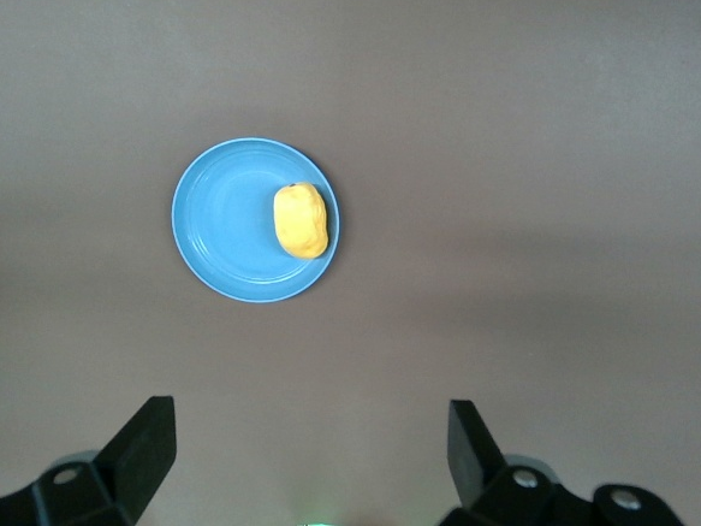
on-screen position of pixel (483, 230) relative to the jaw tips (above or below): Above
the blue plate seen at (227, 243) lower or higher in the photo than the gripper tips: Higher
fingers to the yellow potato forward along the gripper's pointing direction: 0.361 m
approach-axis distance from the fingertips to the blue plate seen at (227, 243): 0.413 m
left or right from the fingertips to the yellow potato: Left
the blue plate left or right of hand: Left
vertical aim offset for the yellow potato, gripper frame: 0.054 m up
